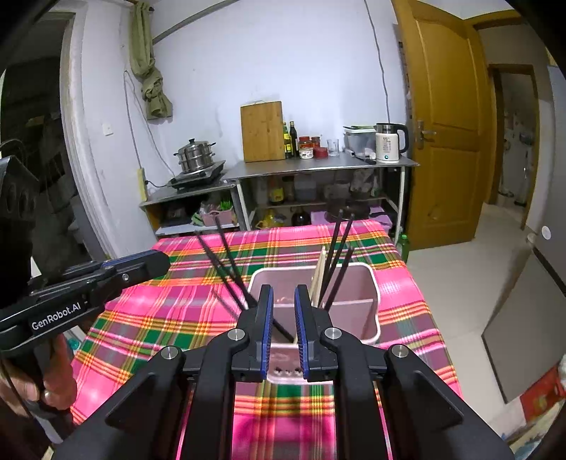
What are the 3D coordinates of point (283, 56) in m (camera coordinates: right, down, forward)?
(0.013, -1.319, 1.181)

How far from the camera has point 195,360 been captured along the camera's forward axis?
0.221 feet

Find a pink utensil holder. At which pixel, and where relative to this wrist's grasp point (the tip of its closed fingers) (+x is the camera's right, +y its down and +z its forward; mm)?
(354,315), offset (87, 57, 113)

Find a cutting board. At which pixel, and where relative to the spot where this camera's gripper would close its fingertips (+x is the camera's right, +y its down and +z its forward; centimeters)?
(262, 131), offset (-14.2, -80.7, 131.4)

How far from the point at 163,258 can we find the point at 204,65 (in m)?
1.793

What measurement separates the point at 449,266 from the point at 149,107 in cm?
263.6

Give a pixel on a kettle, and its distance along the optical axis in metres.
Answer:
[387,142], 1.044 metres

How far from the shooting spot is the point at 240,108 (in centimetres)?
139.5

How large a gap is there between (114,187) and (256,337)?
1473 millimetres

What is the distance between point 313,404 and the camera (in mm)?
229

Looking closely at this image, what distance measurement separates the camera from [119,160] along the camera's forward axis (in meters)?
1.062

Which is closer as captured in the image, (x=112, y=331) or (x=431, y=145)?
(x=112, y=331)

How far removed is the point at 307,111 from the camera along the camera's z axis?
54.79 inches

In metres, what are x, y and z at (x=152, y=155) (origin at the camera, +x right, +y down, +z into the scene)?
(-1.002, -0.642, 1.388)

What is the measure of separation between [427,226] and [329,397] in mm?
1587

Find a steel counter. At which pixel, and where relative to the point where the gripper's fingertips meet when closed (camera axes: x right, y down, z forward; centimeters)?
(318, 165), offset (21.9, -46.9, 110.5)

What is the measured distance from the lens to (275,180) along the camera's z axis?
155.0 centimetres

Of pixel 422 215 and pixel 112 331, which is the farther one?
pixel 422 215

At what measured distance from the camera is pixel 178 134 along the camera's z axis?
150.9 centimetres

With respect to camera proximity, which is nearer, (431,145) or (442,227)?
(431,145)

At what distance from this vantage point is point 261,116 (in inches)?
54.91

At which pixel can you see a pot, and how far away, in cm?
(195,156), 129.5 cm
